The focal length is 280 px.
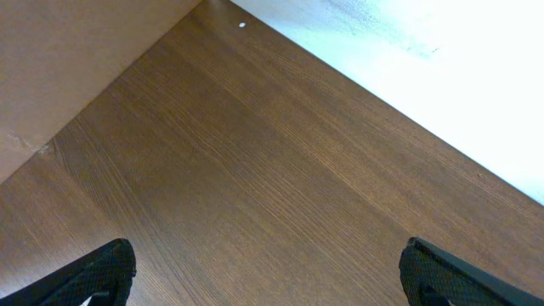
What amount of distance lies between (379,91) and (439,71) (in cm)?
11.6

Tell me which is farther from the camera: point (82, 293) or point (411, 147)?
point (411, 147)

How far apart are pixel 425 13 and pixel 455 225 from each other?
28.6 cm

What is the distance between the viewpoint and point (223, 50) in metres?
0.508

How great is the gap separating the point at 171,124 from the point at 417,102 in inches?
15.41

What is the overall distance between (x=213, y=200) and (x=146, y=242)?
11.7 centimetres

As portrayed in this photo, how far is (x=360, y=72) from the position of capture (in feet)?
1.443

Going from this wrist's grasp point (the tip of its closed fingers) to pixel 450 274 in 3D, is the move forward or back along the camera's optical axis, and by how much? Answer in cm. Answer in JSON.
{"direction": "back", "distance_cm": 2.5}

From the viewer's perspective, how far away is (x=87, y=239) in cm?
41.9

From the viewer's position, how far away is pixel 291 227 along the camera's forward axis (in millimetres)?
402

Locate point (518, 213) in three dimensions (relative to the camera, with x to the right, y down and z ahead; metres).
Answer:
(0.345, 0.085, 0.385)

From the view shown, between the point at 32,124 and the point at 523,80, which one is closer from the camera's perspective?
the point at 523,80

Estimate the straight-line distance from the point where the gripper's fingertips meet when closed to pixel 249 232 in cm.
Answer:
32.2

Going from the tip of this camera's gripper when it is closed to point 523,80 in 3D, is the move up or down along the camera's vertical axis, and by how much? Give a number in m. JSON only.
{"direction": "up", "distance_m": 0.106}

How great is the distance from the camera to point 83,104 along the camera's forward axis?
487 millimetres

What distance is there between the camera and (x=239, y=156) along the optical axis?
0.442m

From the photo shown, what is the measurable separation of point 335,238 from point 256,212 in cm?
12.0

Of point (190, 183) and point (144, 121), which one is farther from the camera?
point (144, 121)

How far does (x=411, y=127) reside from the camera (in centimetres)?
43.6

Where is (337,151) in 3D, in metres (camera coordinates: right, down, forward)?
(0.101, -0.003, 0.433)

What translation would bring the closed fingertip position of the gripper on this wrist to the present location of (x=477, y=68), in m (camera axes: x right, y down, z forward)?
(0.220, -0.125, 0.197)

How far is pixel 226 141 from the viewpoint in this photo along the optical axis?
452mm

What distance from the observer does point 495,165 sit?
0.390m

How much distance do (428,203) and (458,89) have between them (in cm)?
16.4

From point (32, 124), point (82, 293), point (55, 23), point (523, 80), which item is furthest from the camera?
point (32, 124)

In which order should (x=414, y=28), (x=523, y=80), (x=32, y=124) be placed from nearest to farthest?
1. (x=523, y=80)
2. (x=414, y=28)
3. (x=32, y=124)

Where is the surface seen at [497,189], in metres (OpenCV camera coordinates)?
(0.326, 0.053, 0.396)
